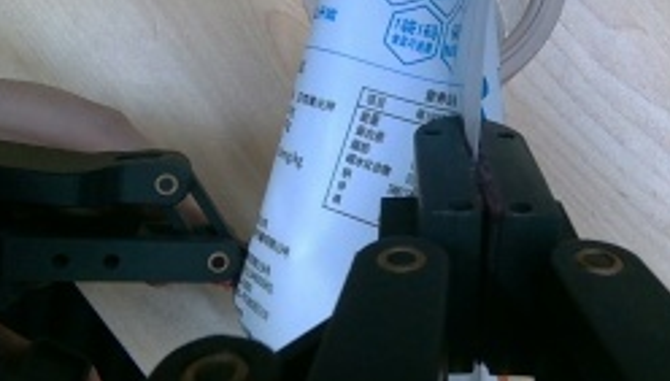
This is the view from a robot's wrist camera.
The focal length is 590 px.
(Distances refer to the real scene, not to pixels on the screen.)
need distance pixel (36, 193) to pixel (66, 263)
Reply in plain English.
The estimated distance from pixel (66, 263) to pixel (36, 193) is 0.018 m.
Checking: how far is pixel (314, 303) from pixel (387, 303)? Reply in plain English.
The direct distance between pixel (314, 303) and pixel (387, 303) works out to 0.068 m.
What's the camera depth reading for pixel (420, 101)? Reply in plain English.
The distance from the camera to pixel (420, 101) is 0.117 m.
